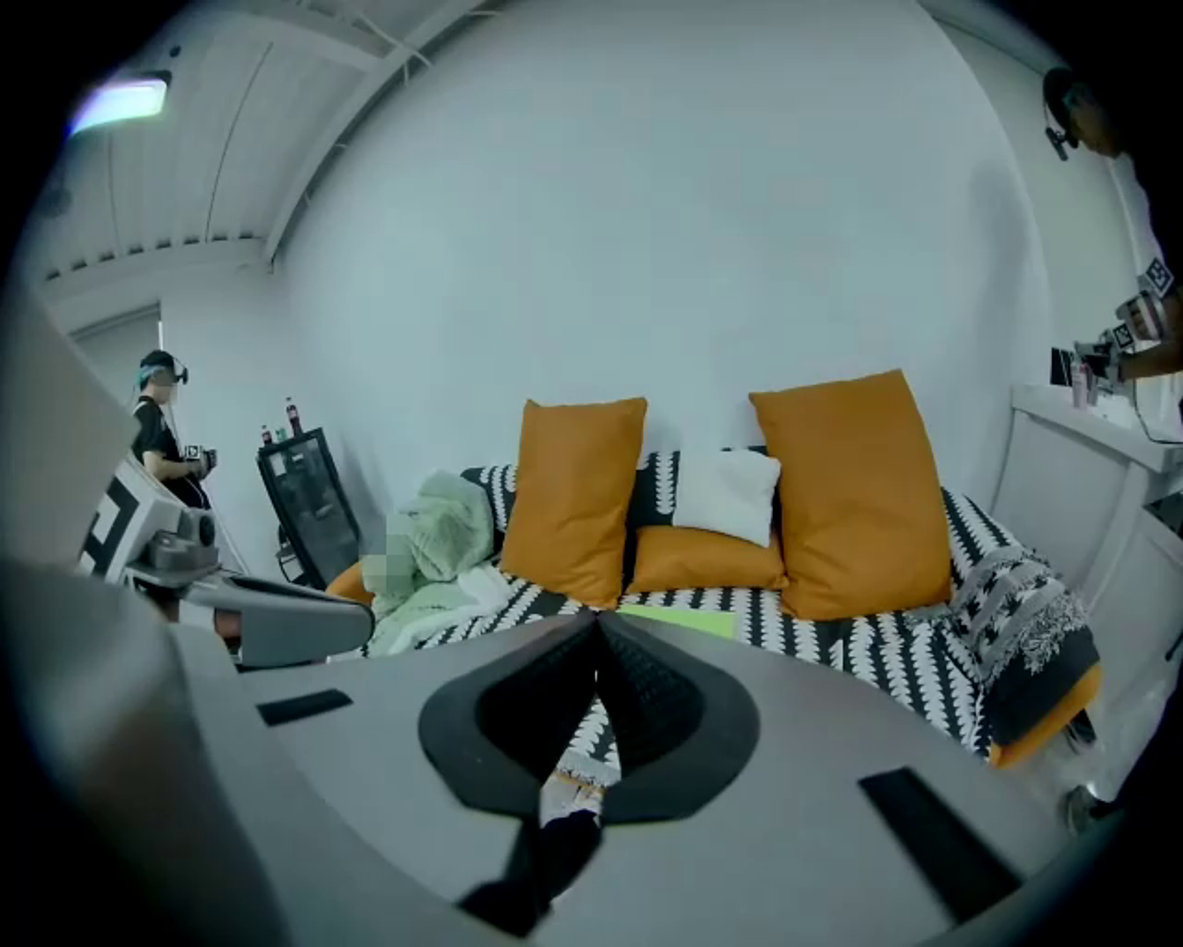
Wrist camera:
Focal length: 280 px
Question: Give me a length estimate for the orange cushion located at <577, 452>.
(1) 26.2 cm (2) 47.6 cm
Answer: 2

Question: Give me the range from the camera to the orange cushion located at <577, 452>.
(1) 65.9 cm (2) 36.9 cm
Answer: 1

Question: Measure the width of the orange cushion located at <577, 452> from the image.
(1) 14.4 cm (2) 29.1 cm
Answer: 2

